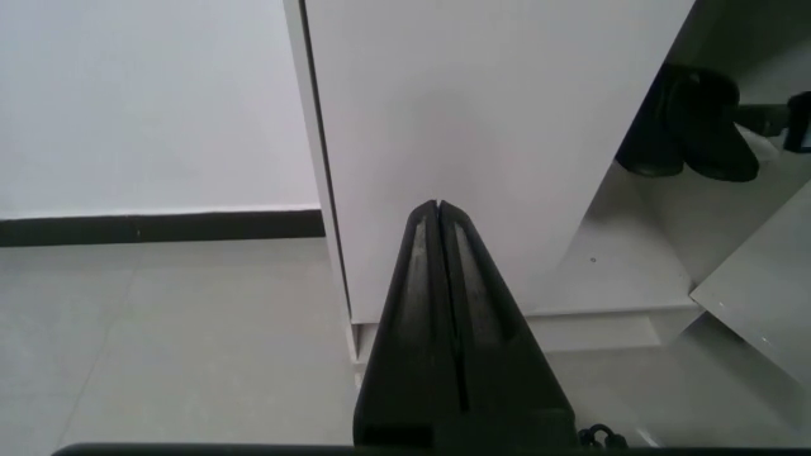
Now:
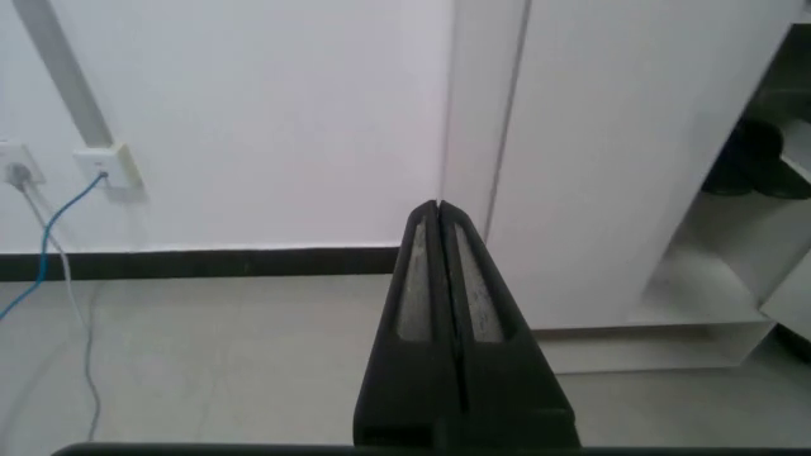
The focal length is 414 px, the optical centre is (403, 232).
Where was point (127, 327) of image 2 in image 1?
[3, 300]
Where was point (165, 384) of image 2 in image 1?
[36, 364]
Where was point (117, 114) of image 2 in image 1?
out of view
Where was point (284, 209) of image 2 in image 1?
[159, 172]
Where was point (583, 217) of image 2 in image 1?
hidden
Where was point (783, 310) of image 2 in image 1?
[715, 301]
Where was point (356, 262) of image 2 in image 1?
[256, 228]
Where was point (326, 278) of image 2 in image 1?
[226, 244]
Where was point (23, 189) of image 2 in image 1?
out of view
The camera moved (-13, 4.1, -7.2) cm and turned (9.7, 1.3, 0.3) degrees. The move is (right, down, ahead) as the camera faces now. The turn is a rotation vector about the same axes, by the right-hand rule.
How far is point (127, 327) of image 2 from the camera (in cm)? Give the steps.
Match in image 1: (3, 300)
Lens distortion: small
Corrected for the turn = (3, 300) rotated by (-9.7, -1.3, -0.3) degrees = (-34, 380)
Disparity in x = -34 - 127 = -161 px
Pixels from centre = -34 - 403 = -437 px
Depth = (focal length × move right - pixels from centre × move ahead) / disparity = (414 × (-13) - (-437) × (-7.2)) / (-161) = (-5382 - 3146.4) / (-161) = -8528.4 / (-161) = 53.0 cm
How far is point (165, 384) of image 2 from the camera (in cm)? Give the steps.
Match in image 1: (36, 364)
Lens distortion: small
Corrected for the turn = (36, 364) rotated by (-9.7, -1.3, -0.3) degrees = (-9, 453)
Disparity in x = -9 - 165 = -174 px
Pixels from centre = -9 - 403 = -412 px
Depth = (focal length × move right - pixels from centre × move ahead) / disparity = (414 × (-13) - (-412) × (-7.2)) / (-174) = (-5382 - 2966.4) / (-174) = -8348.4 / (-174) = 48.0 cm
